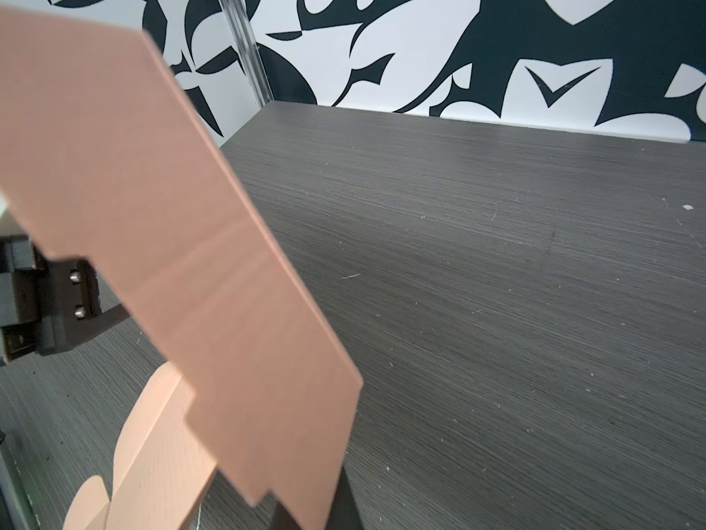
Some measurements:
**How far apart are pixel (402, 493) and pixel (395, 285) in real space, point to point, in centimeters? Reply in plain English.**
I get 18.6 centimetres.

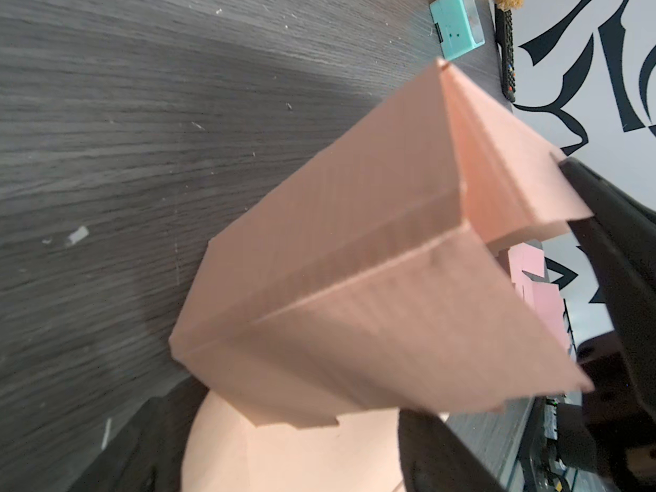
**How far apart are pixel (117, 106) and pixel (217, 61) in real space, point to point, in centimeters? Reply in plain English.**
I get 5.4 centimetres.

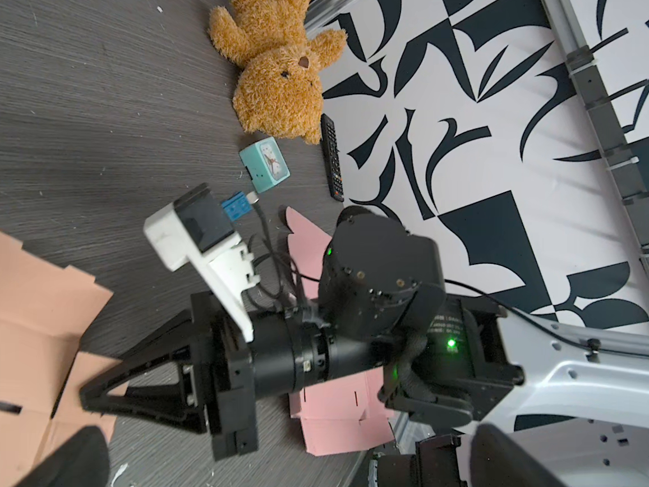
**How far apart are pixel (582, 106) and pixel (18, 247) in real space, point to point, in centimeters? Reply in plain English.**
I get 79.7 centimetres.

